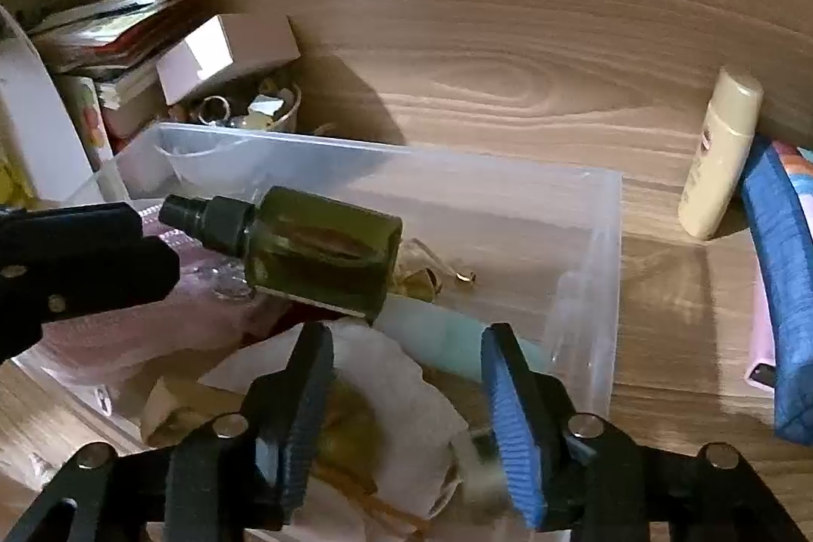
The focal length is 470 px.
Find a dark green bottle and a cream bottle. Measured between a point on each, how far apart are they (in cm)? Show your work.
Dark green bottle: pixel (303, 247), depth ≈ 15.9 cm
Cream bottle: pixel (733, 114), depth ≈ 19.1 cm
Offset in the image plane ≈ 21.3 cm
Depth offset = 19.1 - 15.9 = 3.2 cm
Distance = sqrt(offset in the image plane^2 + depth offset^2) = sqrt(21.3^2 + 3.2^2) = 21.5 cm
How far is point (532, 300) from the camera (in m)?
0.221
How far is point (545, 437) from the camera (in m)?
0.073
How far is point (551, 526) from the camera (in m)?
0.060
